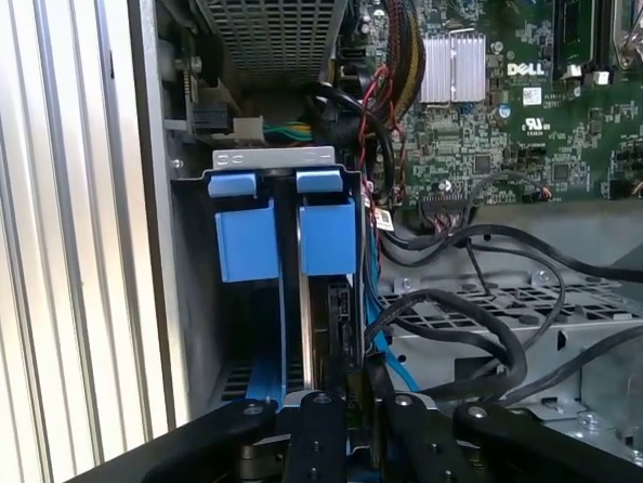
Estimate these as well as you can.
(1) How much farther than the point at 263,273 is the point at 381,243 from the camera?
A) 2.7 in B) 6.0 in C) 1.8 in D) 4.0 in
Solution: B) 6.0 in
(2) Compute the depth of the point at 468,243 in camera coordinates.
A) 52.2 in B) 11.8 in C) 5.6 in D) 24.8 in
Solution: B) 11.8 in
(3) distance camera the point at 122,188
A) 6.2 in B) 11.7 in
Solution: B) 11.7 in
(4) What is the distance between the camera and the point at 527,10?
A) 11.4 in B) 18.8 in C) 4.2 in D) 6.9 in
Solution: A) 11.4 in
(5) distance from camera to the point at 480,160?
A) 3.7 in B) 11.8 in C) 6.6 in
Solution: B) 11.8 in
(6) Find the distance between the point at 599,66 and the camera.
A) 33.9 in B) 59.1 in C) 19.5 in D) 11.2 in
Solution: D) 11.2 in
